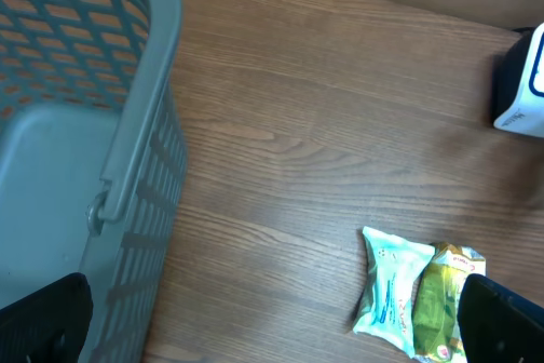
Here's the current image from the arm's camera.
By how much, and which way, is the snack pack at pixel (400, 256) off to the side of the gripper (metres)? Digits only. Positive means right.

0.156

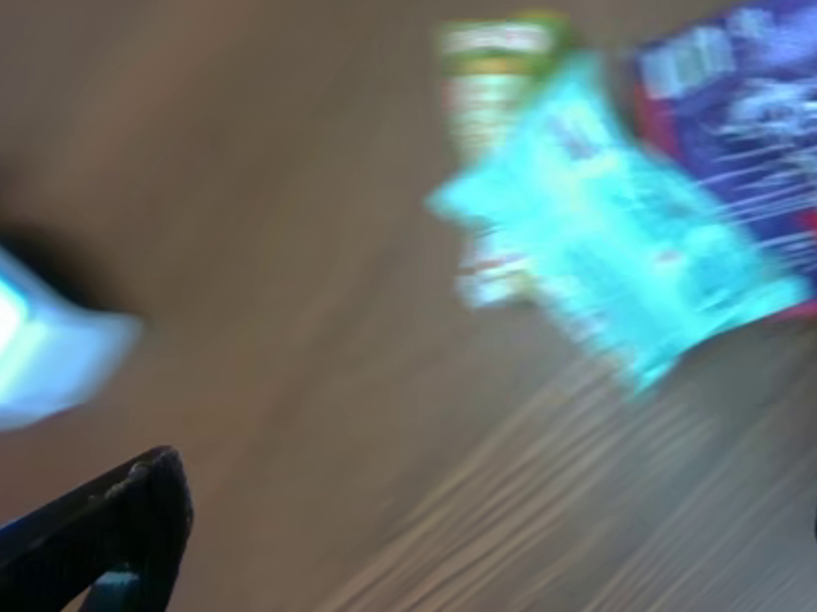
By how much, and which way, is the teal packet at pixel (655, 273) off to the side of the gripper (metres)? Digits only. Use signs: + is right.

0.059

